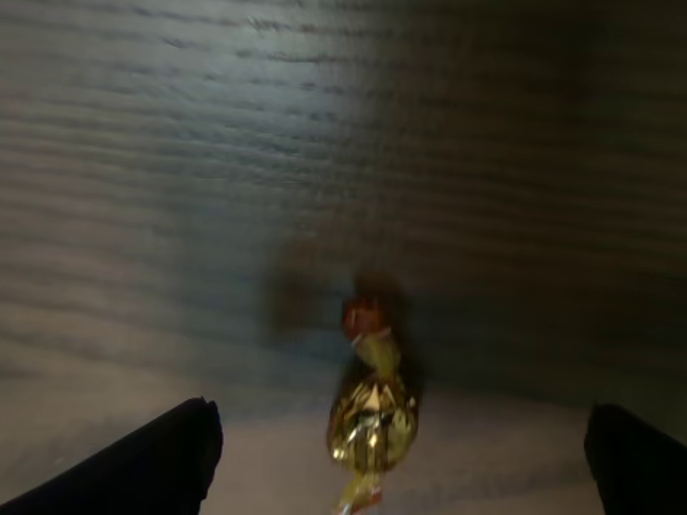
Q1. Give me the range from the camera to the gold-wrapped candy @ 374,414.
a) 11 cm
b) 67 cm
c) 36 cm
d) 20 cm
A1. a) 11 cm

